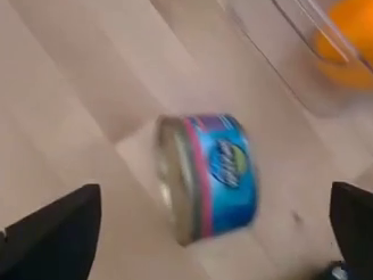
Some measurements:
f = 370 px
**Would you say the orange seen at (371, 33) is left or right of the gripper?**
right

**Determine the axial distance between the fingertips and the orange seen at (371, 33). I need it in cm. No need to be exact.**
roughly 18 cm

